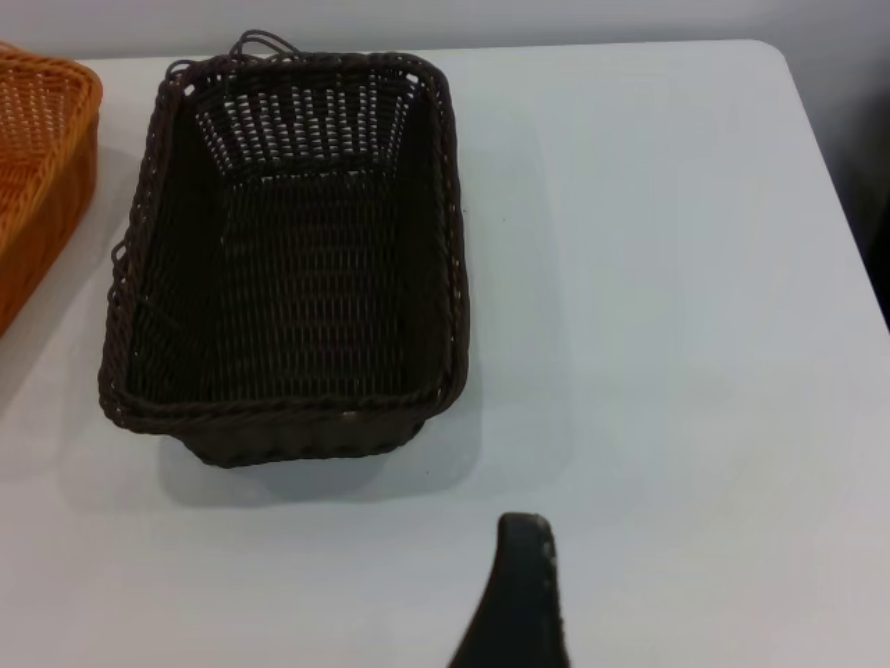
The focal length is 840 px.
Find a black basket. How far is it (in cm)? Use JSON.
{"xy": [288, 302], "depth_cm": 60.4}
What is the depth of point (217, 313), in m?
0.597
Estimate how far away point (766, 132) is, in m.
0.693
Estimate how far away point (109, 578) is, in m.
0.505
